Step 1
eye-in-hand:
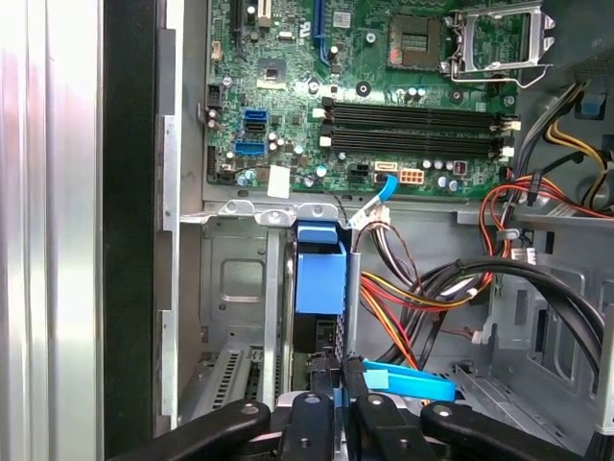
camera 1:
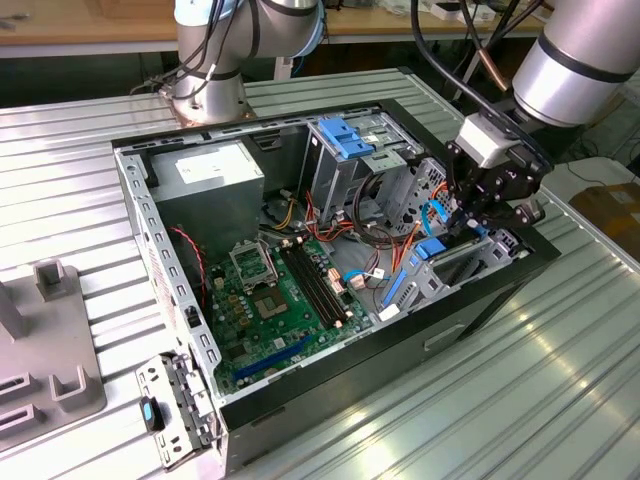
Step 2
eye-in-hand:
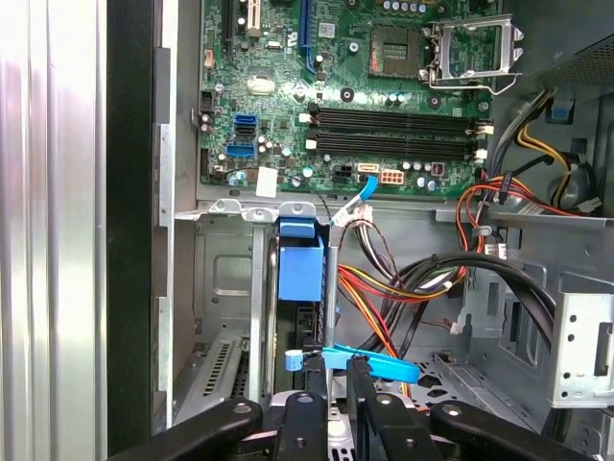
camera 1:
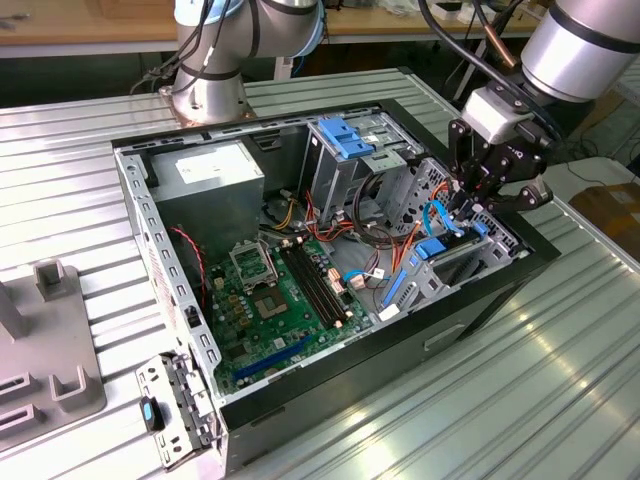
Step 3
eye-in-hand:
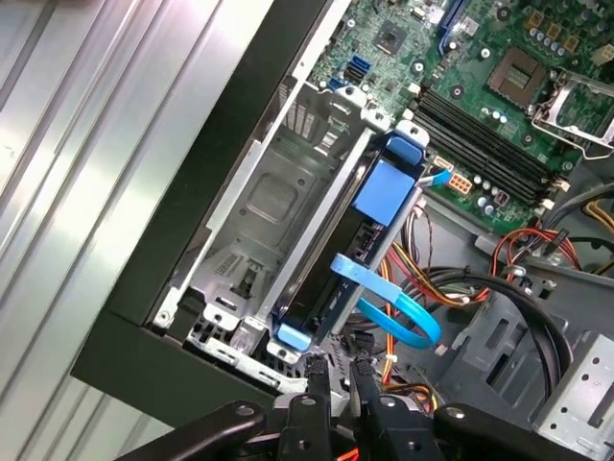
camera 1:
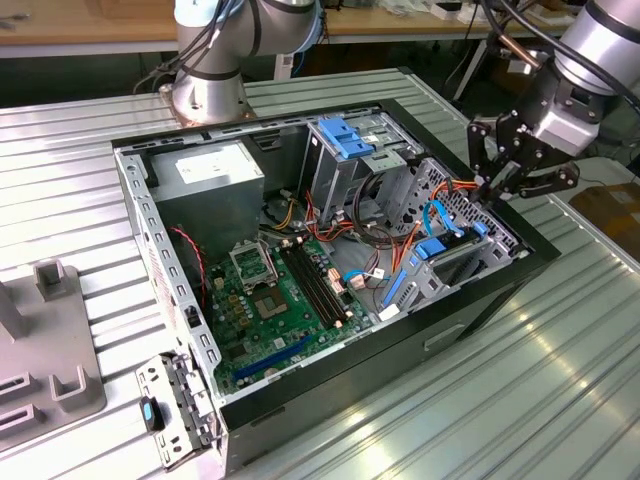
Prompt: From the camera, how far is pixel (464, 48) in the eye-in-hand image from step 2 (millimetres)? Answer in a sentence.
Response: It's roughly 320 mm from the lens.

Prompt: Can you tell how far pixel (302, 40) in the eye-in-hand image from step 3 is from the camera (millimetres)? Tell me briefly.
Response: Around 161 mm.

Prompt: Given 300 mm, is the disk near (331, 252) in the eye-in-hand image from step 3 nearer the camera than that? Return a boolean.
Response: True

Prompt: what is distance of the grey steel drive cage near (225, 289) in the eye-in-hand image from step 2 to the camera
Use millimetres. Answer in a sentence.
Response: It's about 339 mm away.

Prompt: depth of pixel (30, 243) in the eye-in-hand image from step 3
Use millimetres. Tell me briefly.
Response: Close to 327 mm.

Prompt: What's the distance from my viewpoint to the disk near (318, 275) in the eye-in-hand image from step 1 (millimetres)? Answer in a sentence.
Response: The camera is 166 mm from the disk near (318, 275) in the eye-in-hand image from step 1.

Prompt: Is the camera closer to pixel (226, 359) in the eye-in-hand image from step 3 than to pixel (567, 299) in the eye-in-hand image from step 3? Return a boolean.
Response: True

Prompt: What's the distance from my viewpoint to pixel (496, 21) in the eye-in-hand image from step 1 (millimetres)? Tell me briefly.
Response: 298 mm.

